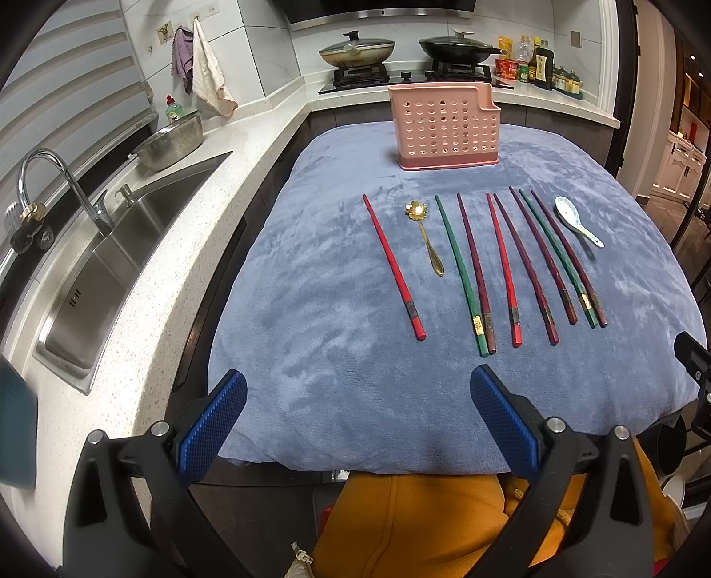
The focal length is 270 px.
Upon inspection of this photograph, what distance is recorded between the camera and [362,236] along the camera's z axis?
1.090 feet

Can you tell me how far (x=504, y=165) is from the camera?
40.0 cm

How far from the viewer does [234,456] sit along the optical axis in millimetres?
217

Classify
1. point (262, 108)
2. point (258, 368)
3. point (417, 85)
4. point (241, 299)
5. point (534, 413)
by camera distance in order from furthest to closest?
point (262, 108)
point (417, 85)
point (241, 299)
point (258, 368)
point (534, 413)

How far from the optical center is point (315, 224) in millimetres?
363

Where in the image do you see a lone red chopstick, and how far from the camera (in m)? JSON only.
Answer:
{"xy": [393, 266], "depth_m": 0.293}

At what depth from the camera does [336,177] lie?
45.1cm

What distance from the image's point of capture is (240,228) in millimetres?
400

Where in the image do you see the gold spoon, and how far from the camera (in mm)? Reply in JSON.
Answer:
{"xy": [425, 238], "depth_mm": 315}

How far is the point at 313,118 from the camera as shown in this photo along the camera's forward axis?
2.664 feet

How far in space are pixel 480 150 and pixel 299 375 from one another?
44.3 centimetres

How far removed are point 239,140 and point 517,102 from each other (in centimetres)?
92.3

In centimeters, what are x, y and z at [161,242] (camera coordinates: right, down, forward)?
(-30.0, -7.1, 34.0)

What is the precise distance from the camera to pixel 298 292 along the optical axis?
0.293 metres

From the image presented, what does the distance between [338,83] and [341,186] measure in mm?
794

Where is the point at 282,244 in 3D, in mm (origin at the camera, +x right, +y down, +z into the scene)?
(-98, -59, 350)

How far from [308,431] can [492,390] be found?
0.170m

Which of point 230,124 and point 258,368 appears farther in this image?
point 230,124

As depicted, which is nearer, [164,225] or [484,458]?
[484,458]
